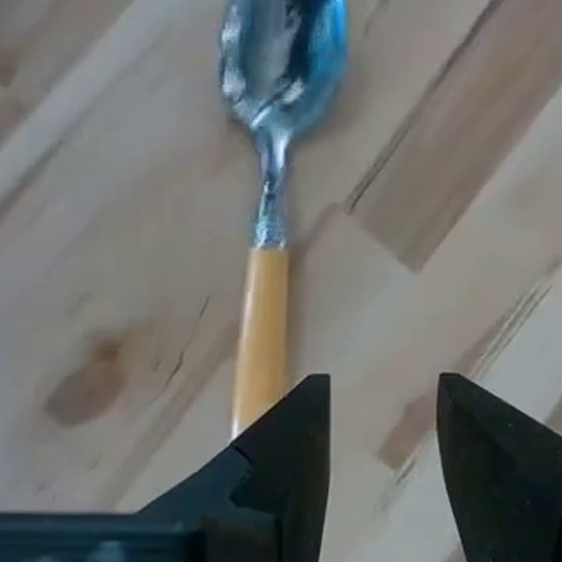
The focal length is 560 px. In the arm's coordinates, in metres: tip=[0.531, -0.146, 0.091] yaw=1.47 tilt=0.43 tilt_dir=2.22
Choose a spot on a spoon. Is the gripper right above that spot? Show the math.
Spoon: at (284, 37)
Going straight down, the gripper lands at: (284, 344)
Error right in the picture ≈ 0.000 m
Error up in the picture ≈ 0.103 m
Picture right, in the arm's axes = (cos(yaw), sin(yaw)) = (cos(1.47), sin(1.47)) = (0.101, 0.995)
Picture up, in the arm's axes = (-sin(yaw), cos(yaw)) = (-0.995, 0.101)
Move = error right · picture right + error up · picture up = 0.000 · (0.101, 0.995) + 0.103 · (-0.995, 0.101) = (-0.102, 0.010) m
Goal = tip + move = (0.531, -0.146) + (-0.102, 0.010) = (0.429, -0.136) m
Distance to move = √((-0.102)² + 0.010²) = 0.102 m
Lined up (within 0.02 m)? 0.102 ≥ 0.02, so no
